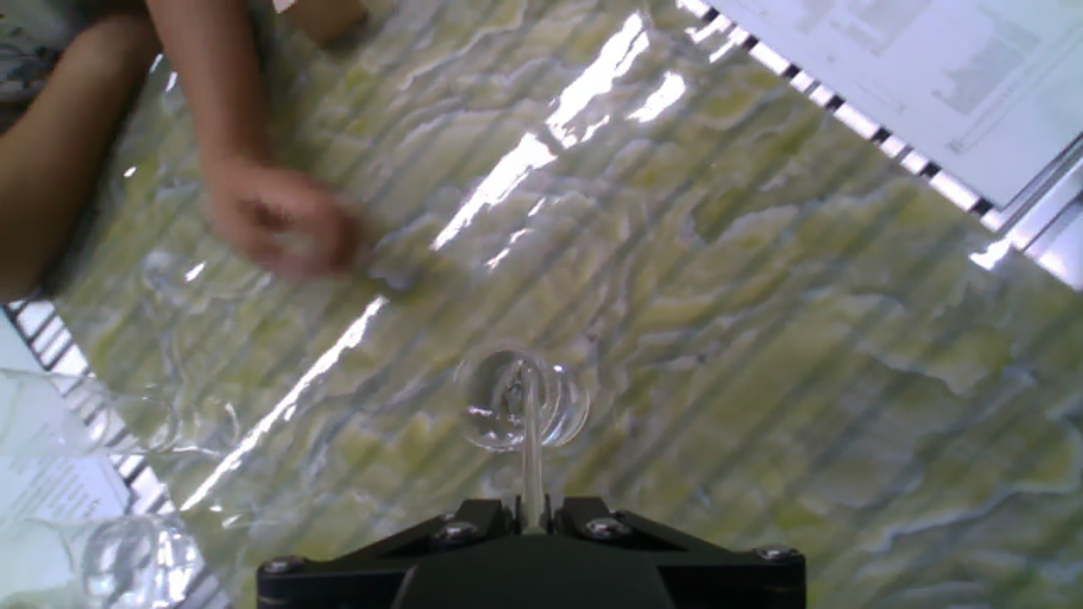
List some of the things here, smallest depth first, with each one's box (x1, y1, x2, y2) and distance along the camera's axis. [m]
1. white paper sheet: [711, 0, 1083, 206]; 0.505 m
2. clear glass beaker: [0, 516, 201, 609]; 0.651 m
3. clear glass beaker: [0, 369, 181, 457]; 0.666 m

